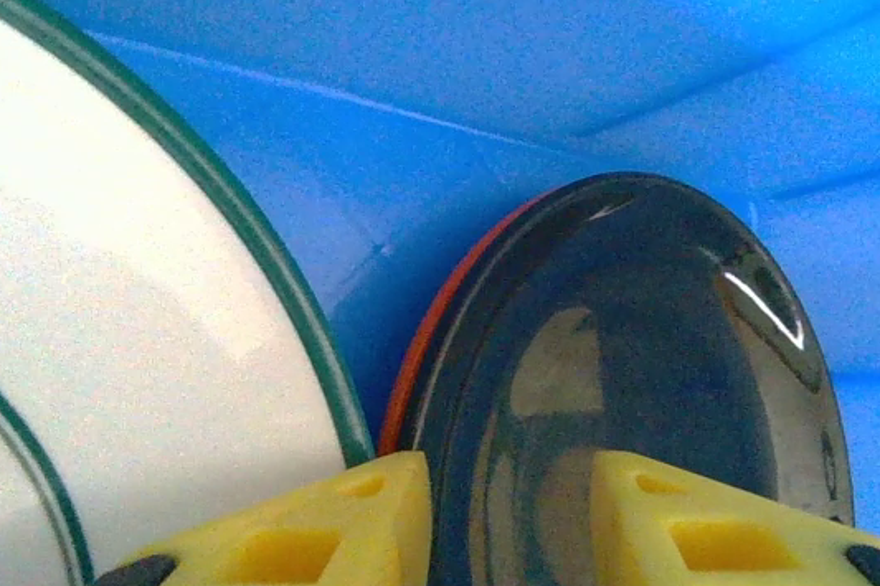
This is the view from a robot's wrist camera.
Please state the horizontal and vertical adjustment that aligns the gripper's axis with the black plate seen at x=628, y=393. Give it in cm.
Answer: 2.7 centimetres right, 2.0 centimetres down.
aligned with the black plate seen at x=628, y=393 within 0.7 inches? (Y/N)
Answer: N
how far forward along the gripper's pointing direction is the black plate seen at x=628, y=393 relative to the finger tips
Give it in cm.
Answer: Approximately 4.6 centimetres.
